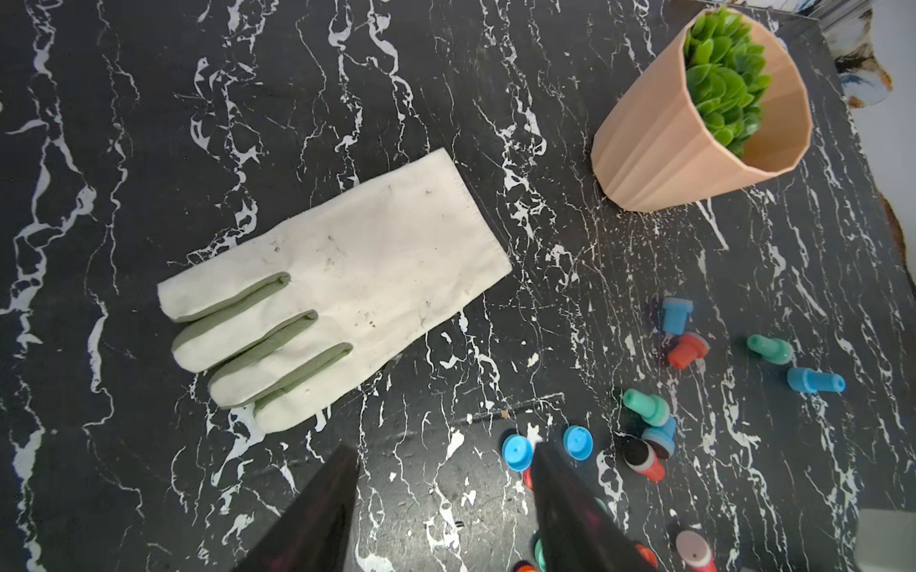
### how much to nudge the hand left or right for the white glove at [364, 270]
left by 7 centimeters

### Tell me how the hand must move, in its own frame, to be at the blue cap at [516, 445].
right by 6 centimeters, down by 16 centimeters, forward by 13 centimeters

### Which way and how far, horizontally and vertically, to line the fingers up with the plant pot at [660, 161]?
right by 18 centimeters, up by 5 centimeters

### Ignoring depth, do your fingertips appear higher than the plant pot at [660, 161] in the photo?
nope

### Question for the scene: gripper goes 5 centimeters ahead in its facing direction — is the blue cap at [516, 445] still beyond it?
yep

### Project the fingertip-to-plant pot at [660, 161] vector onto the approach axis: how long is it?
roughly 22 centimeters

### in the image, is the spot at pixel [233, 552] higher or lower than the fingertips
lower

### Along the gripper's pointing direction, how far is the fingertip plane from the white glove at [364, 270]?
roughly 18 centimeters

